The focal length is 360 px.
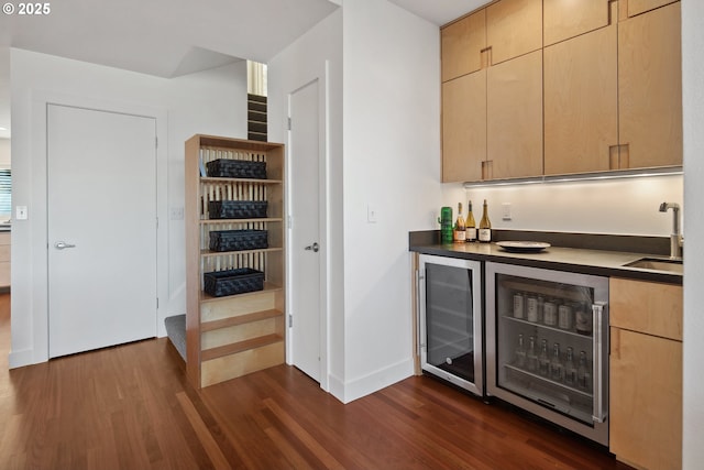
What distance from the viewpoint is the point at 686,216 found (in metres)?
1.15

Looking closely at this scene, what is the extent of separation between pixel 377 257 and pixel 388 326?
483mm

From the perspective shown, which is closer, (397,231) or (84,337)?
(397,231)

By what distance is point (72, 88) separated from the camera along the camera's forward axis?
9.82 feet

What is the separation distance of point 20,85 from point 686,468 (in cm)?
438

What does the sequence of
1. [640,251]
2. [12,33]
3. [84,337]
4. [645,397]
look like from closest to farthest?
[645,397]
[640,251]
[12,33]
[84,337]

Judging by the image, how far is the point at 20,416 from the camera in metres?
2.09

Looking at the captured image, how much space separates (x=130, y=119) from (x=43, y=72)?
646mm

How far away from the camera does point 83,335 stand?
3.09m

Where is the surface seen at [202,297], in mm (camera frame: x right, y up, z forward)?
(-1044, -439, 2555)

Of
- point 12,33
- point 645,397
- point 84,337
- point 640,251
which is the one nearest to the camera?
point 645,397

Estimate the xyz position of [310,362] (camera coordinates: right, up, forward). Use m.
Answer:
(-0.29, -0.91, 2.59)

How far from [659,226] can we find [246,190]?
2.70m

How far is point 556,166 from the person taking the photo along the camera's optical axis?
213cm

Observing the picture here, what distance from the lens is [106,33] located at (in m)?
2.55

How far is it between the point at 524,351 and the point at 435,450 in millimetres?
754

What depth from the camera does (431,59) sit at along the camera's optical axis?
2.67 m

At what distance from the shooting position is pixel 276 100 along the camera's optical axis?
2.88m

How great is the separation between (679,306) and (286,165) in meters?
2.39

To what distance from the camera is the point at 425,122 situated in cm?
264

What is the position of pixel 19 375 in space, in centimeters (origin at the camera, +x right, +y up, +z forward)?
(-241, -102, 265)

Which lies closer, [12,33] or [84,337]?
[12,33]

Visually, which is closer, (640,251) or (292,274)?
(640,251)
